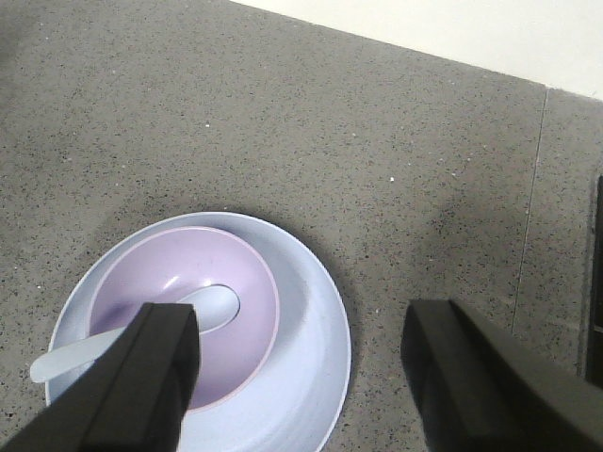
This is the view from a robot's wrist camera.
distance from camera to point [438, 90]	51.8 cm.
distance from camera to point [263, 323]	35.2 cm.
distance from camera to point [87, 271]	40.4 cm.
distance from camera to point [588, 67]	48.8 cm.
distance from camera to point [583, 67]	49.1 cm.
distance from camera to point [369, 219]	43.8 cm.
